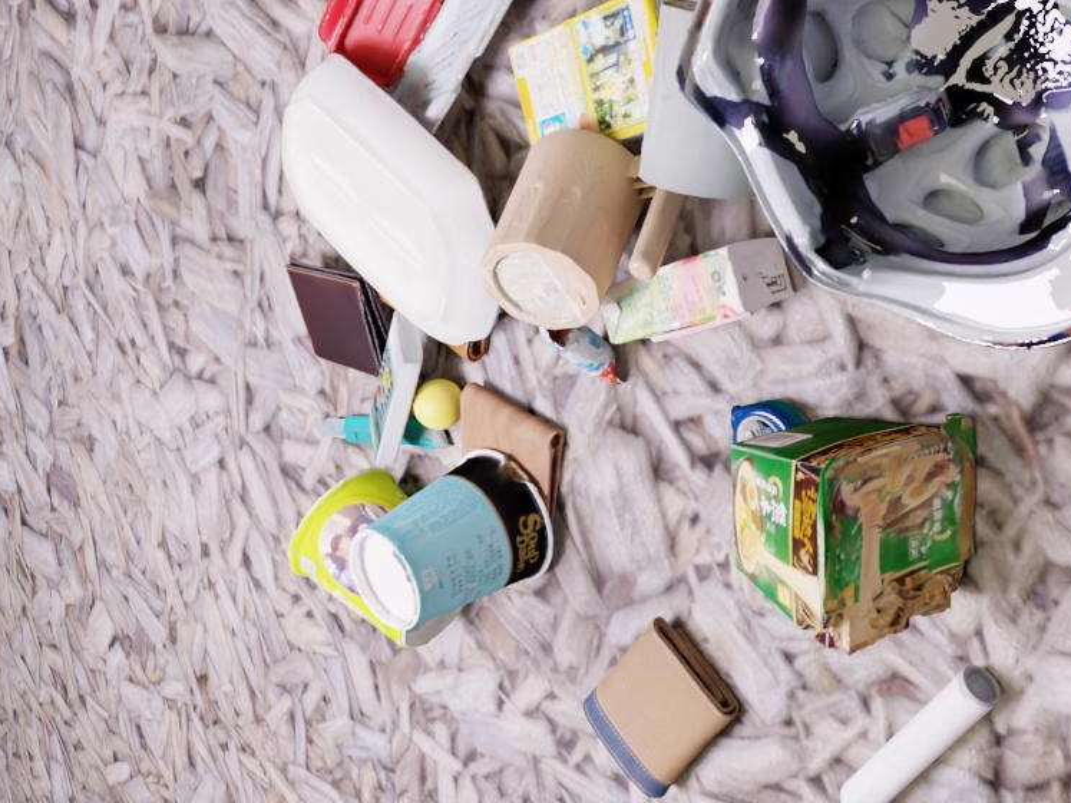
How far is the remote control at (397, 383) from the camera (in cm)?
105.4
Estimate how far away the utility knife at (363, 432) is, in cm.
113.3
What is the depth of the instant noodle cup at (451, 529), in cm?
97.7
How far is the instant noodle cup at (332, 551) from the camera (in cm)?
108.3
